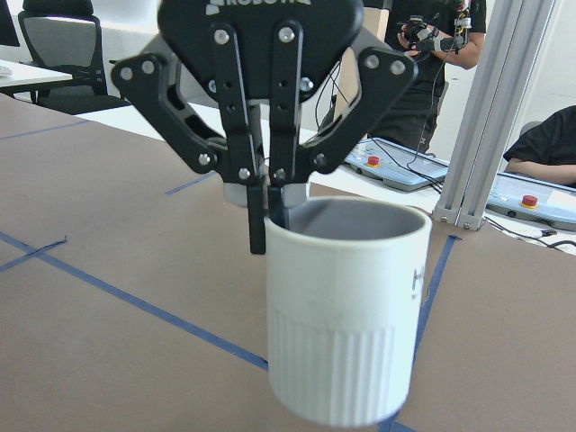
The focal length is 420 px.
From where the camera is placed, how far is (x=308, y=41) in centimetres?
15.0

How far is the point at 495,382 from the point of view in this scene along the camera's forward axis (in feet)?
1.161

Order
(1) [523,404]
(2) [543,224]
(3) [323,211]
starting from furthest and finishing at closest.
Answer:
(2) [543,224] → (1) [523,404] → (3) [323,211]

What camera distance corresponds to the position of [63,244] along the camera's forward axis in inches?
19.07

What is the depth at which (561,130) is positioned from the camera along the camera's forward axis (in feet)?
4.486

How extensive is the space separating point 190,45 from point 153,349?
0.279 metres

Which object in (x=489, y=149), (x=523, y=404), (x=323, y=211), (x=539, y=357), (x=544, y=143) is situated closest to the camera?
(x=323, y=211)

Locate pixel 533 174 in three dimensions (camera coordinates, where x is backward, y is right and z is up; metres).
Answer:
(-1.341, 0.788, 0.131)

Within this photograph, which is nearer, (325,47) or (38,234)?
(325,47)

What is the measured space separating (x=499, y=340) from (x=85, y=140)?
78.0 centimetres

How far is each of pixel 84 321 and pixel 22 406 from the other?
0.298ft

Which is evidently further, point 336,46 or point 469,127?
point 469,127

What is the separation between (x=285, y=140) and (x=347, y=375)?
9.4 cm

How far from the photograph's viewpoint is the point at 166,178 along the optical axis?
2.244 feet

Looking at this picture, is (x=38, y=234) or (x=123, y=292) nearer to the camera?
(x=123, y=292)

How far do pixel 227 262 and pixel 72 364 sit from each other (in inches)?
7.55

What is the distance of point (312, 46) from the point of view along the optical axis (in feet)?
0.494

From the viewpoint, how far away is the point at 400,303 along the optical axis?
0.520ft

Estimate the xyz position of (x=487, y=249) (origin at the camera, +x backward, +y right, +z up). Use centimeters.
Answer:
(-56.6, 27.0, -4.8)

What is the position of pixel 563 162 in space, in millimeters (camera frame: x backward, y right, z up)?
(-1334, 883, 168)

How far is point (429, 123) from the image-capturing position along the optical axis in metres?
1.513

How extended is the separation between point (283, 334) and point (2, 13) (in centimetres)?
199.8

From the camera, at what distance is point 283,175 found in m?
0.171
